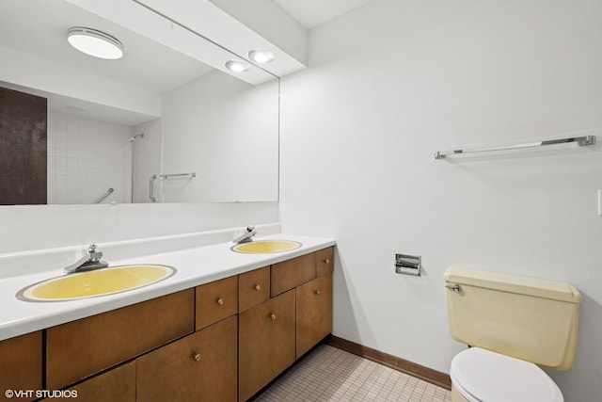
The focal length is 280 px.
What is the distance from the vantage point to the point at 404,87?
1.78m

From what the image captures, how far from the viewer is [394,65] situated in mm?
1822

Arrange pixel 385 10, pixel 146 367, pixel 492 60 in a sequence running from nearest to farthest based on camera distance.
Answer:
1. pixel 146 367
2. pixel 492 60
3. pixel 385 10

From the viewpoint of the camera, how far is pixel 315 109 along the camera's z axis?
7.14ft

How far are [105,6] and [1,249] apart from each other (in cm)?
121

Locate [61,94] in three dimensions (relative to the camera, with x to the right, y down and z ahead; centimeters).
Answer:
(-111, -49, 128)

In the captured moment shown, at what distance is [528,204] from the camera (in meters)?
1.41

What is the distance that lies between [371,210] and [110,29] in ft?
5.98

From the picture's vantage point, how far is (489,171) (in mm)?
1501

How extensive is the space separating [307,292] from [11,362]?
1370mm

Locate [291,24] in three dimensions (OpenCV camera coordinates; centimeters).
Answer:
(-7, -132, 206)

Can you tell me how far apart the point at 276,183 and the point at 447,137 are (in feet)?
4.35

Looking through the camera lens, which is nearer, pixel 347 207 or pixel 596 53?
pixel 596 53

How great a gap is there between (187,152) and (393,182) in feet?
4.49

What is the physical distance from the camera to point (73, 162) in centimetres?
132

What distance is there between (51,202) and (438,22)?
90.2 inches

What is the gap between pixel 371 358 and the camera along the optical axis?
75.4 inches

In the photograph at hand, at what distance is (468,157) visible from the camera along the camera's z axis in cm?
155

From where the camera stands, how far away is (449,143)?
1.63 metres

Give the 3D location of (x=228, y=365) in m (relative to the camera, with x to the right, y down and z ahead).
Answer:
(-0.34, 0.76, 1.27)

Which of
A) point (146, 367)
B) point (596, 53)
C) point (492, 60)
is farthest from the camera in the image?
point (492, 60)

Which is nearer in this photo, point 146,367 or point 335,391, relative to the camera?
point 146,367
